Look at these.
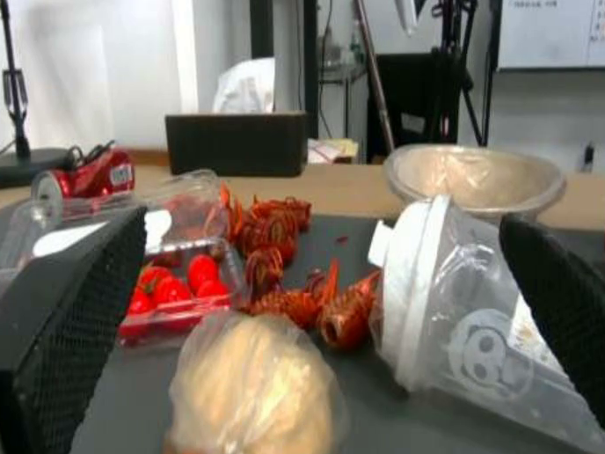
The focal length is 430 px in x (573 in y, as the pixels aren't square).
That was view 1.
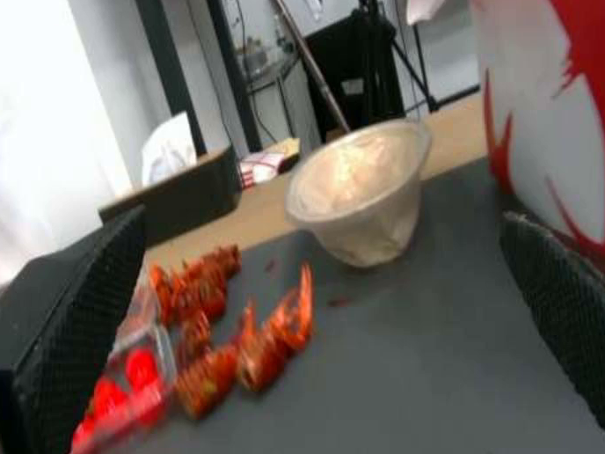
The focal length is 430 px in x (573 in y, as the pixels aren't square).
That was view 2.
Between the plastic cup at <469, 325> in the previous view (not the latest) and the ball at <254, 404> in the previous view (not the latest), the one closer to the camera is the ball.
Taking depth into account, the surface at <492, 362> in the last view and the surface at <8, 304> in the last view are 26.5 cm apart.
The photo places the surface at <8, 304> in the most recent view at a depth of 7.9 cm.
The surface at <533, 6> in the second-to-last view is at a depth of 219.6 cm.
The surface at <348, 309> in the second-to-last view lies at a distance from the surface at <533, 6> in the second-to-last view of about 240.0 cm.
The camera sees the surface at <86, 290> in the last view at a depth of 8.8 cm.
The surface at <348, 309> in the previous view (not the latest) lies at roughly 30.0 cm from the camera.
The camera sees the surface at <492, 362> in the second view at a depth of 27.2 cm.
